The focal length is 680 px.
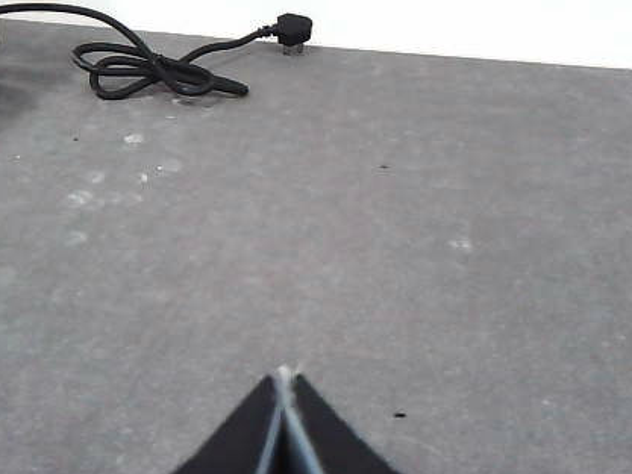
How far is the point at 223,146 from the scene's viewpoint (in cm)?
50.5

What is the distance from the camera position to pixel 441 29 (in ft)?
2.373

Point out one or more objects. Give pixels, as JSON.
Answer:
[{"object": "cord", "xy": [155, 58]}]

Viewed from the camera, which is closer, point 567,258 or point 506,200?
point 567,258

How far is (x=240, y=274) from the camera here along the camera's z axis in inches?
14.41

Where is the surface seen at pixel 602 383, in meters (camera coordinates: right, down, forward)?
(0.130, 0.067, 0.316)

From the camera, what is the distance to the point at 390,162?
19.84 inches

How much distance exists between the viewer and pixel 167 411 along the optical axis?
279mm

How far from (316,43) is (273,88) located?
146 millimetres

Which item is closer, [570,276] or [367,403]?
[367,403]

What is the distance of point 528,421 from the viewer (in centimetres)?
29.2

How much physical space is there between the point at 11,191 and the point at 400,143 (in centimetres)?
28.4

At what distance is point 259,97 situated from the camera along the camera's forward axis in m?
0.594

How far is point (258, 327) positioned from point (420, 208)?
16.4 cm

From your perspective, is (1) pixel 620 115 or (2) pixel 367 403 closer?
(2) pixel 367 403

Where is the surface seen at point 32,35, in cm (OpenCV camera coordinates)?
(-28.6, -20.3, 68.8)

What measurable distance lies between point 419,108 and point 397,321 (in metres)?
0.303

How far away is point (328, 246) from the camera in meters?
0.398
